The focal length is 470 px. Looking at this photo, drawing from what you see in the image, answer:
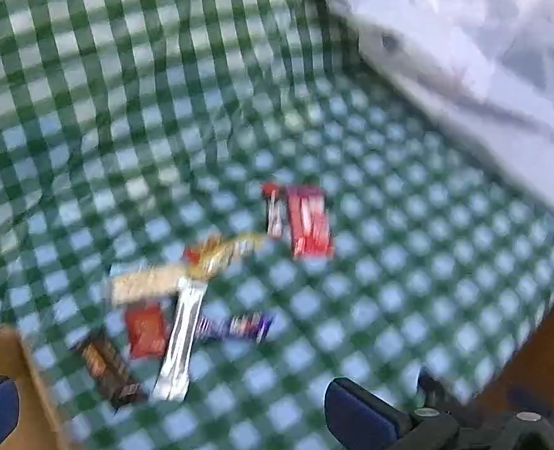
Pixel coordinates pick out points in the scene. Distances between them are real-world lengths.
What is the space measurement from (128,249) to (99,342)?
160 mm

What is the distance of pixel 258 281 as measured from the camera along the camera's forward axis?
66.6 cm

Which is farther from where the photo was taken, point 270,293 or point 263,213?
point 263,213

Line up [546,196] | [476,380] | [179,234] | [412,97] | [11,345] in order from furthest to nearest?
1. [412,97]
2. [546,196]
3. [179,234]
4. [476,380]
5. [11,345]

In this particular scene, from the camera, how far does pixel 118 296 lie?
603 mm

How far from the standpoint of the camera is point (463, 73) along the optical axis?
0.88 metres

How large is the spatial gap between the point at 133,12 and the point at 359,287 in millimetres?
547

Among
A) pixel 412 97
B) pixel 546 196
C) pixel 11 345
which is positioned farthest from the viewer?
pixel 412 97

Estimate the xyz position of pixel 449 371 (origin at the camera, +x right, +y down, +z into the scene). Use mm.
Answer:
(243, 190, 594)

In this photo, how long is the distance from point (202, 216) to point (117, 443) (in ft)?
1.22

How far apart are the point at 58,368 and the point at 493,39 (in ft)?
3.39

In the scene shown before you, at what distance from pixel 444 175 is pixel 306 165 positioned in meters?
0.27

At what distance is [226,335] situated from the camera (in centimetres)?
60.5

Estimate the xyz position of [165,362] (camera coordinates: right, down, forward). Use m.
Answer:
(-0.138, 0.174, 0.565)

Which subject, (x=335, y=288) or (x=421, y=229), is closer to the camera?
(x=335, y=288)

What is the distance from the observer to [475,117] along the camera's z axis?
2.919 feet

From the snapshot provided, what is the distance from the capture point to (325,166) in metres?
0.83

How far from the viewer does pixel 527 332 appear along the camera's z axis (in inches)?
26.04

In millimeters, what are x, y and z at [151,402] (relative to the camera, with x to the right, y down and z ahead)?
(-149, 217, 531)

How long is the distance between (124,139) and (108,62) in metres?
0.13

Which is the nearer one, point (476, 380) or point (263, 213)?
point (476, 380)

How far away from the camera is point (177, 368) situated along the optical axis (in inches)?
22.20

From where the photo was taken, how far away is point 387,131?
0.92 m
